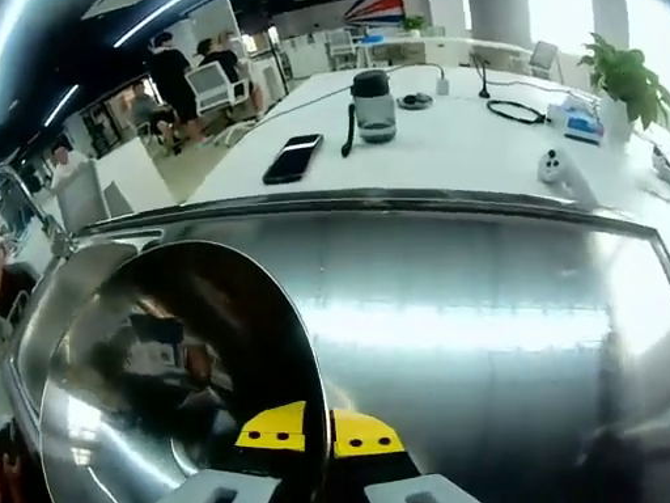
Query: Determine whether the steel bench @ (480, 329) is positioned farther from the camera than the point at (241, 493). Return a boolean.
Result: True
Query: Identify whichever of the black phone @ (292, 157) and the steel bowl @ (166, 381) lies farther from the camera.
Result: The black phone
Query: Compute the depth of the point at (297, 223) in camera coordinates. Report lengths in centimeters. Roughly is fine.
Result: Approx. 29 cm
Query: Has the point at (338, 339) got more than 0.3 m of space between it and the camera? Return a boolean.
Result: False
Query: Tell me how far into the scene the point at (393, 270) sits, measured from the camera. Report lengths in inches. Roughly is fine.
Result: Approx. 9 in
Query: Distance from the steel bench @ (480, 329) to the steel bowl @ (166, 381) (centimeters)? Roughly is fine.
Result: Approx. 23 cm
